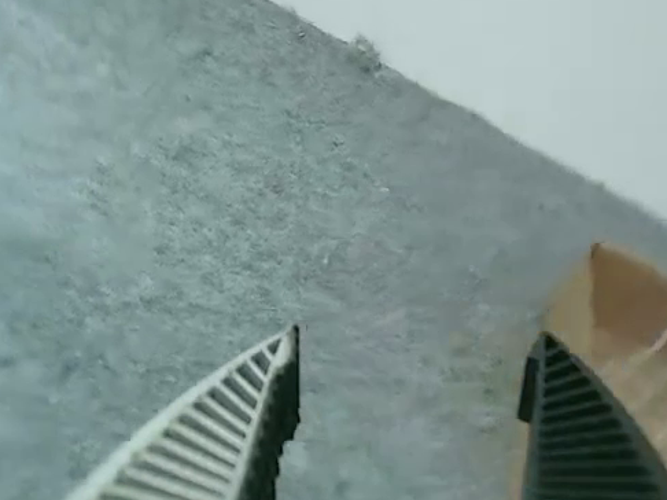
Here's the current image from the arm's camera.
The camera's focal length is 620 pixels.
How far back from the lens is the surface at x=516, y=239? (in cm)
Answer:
43.1
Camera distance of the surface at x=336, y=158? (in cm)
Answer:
42.6
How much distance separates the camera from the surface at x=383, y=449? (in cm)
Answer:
27.7
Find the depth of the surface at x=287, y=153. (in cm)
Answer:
41.3
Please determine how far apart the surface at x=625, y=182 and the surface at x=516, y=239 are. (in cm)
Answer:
18.0
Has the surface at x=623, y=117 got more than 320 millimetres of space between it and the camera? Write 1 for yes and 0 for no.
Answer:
1
